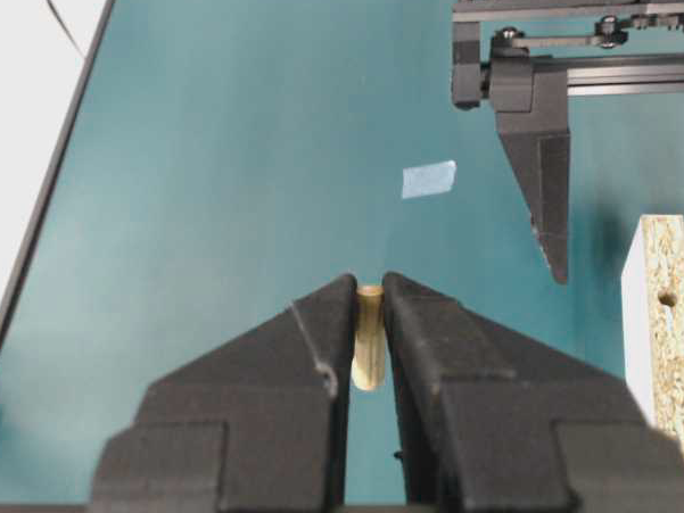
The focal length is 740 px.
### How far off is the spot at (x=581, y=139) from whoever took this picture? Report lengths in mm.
Approx. 387 mm

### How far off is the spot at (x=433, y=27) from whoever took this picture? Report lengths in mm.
Approx. 435 mm

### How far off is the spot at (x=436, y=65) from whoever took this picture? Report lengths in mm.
Approx. 422 mm

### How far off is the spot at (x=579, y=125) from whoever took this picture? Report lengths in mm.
Approx. 391 mm

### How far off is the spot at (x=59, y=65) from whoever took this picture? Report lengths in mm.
Approx. 547 mm

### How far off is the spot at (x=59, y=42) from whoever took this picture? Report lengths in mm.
Approx. 558 mm

